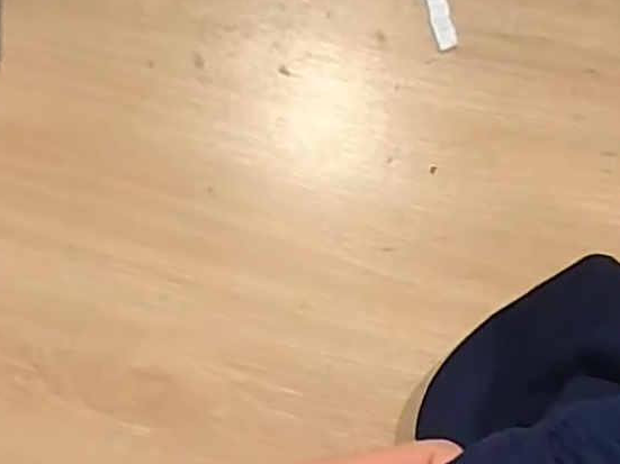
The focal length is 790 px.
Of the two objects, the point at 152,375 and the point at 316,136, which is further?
the point at 316,136

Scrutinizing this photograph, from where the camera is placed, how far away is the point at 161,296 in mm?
455

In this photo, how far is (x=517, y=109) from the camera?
493 mm

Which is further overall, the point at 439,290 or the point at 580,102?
the point at 580,102

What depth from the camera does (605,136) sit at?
1.558 ft

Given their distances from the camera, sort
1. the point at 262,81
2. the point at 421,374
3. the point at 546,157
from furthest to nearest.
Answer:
the point at 262,81 > the point at 546,157 > the point at 421,374

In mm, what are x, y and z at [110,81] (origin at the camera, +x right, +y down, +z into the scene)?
(-122, -95, 540)

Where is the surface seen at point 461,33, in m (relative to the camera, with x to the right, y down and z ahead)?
(0.103, -0.133, 0.529)

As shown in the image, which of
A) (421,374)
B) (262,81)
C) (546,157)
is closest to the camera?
(421,374)

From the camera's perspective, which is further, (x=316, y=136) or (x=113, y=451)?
(x=316, y=136)

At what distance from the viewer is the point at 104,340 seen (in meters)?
0.449

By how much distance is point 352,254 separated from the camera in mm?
453

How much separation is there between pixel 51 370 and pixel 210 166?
0.477 feet

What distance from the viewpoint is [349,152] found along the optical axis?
49.3 cm

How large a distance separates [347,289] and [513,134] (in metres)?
0.147

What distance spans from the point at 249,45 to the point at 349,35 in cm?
6.7

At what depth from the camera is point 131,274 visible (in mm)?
465

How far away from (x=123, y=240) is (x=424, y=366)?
0.612 feet

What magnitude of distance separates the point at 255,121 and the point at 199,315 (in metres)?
0.136

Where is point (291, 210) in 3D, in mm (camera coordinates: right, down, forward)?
(-9, -12, 473)

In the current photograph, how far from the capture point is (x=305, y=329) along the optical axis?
0.432m

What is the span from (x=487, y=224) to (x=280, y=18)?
0.706 ft

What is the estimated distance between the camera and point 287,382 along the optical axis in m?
0.421
